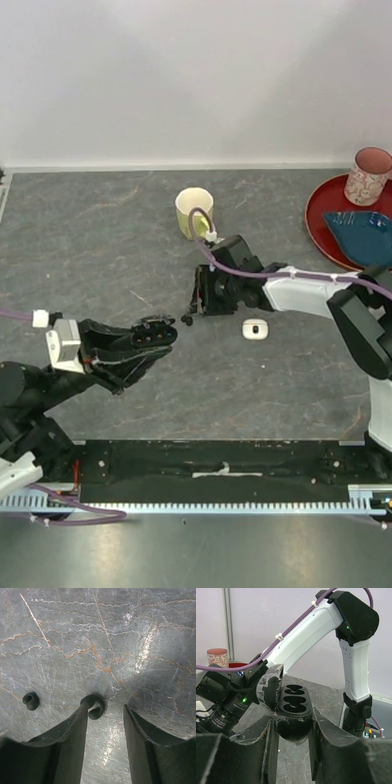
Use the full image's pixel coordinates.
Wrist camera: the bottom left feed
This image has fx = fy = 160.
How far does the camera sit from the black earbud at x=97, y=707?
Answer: It's about 16.9 centimetres away.
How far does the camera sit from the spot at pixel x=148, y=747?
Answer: It's about 6.1 centimetres away.
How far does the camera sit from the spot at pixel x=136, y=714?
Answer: It's about 11.4 centimetres away.
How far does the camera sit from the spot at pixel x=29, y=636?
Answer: It's about 20.1 centimetres away.
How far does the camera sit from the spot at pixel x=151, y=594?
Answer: It's about 11.0 centimetres away.
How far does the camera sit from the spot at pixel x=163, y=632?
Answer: It's about 11.3 centimetres away.
